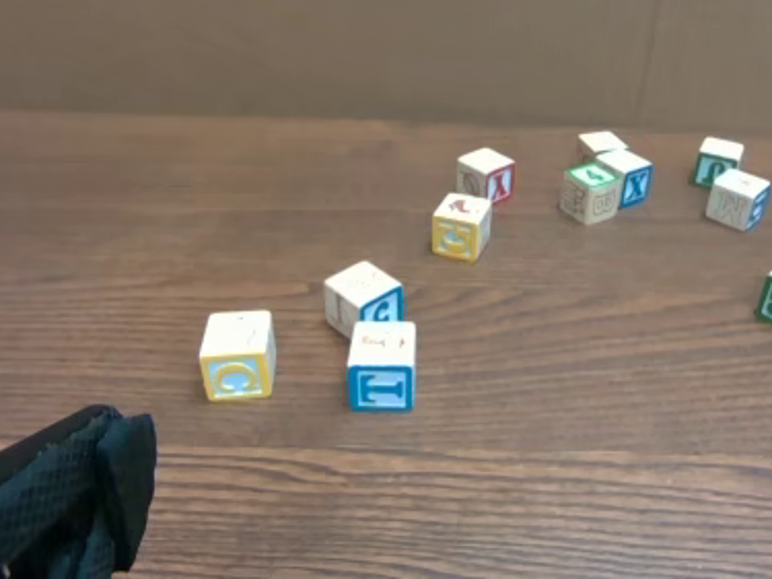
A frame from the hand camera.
Q: how far is the hand from the small wooden cube at pixel (381, 359) at the finger tips
A: 21.6 centimetres.
Q: whats the distance to the pale wooden cube at pixel (363, 291) from the gripper fingers
A: 25.6 centimetres.
